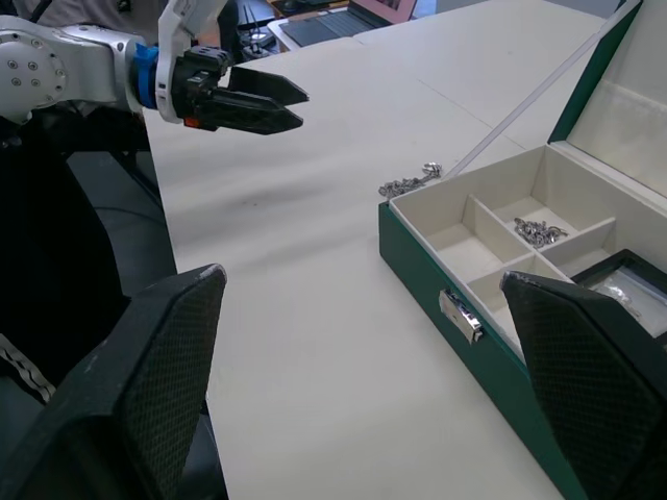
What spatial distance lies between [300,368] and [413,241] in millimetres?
122

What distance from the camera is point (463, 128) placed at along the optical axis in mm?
494

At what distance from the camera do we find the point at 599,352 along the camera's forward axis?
6.8 centimetres

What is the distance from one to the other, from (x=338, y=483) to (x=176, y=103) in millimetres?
296

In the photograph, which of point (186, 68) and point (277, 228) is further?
point (277, 228)

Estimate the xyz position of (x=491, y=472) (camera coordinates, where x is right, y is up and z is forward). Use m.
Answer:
(0.091, -0.131, 0.234)

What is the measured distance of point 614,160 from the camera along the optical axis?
32.8 cm

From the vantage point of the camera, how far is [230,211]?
0.42 metres

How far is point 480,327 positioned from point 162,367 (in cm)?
21.0

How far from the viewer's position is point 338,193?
43.1 cm

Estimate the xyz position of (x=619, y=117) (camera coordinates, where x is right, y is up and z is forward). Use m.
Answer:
(0.226, 0.102, 0.319)

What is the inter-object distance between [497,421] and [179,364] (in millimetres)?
239

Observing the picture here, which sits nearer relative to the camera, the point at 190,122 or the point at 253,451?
the point at 253,451

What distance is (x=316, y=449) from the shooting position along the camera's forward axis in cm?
25.3

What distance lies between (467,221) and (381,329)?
13.3cm

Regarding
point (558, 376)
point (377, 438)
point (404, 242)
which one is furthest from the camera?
point (404, 242)

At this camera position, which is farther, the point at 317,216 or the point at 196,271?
the point at 317,216

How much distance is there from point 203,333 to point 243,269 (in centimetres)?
28.3

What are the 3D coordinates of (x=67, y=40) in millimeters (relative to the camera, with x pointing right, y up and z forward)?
(-203, 157, 308)

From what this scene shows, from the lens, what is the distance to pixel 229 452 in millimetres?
255

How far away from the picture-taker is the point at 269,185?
0.45 meters

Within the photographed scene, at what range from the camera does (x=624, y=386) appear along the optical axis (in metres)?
0.06

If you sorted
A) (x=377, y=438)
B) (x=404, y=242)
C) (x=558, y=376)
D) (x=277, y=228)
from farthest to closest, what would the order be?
(x=277, y=228)
(x=404, y=242)
(x=377, y=438)
(x=558, y=376)
